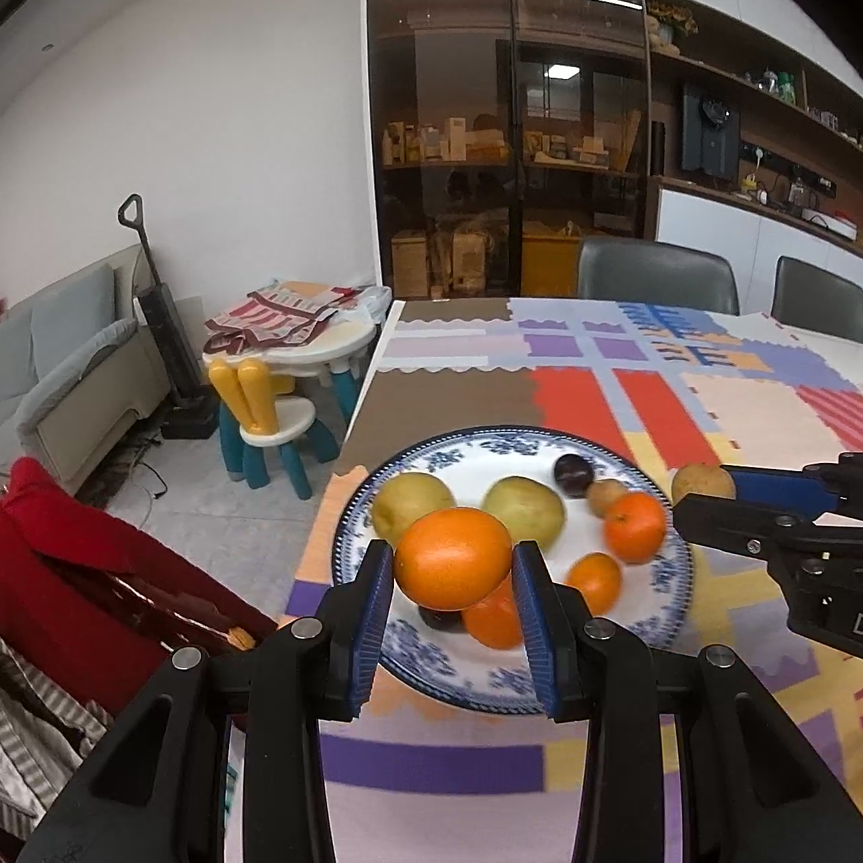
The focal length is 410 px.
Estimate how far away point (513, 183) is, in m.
1.02
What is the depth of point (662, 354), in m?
0.47
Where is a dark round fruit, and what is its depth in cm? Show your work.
Position in the image: (574, 474)
Endpoints: (554, 464), (589, 485)
Apparent size = √((589 - 554)² + (485 - 464)²) = 41 px
Actual size ≈ 2.7 cm
Distance from the camera = focal length × actual size / apparent size = 410 × 2.7 / 41 = 27.0 cm
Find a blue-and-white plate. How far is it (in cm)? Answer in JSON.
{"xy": [451, 667], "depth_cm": 17.6}
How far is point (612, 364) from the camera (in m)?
0.44
